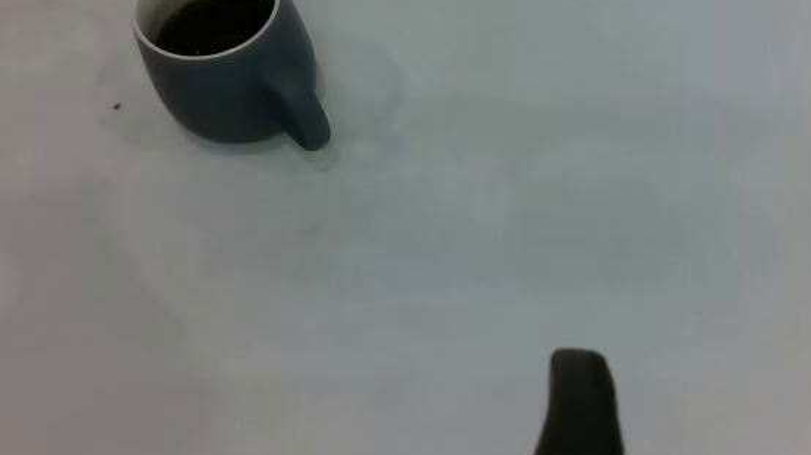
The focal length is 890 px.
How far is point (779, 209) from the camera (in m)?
0.529
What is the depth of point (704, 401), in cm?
47.2
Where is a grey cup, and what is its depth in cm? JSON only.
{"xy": [220, 79], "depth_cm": 49.2}
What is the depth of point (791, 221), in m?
0.525
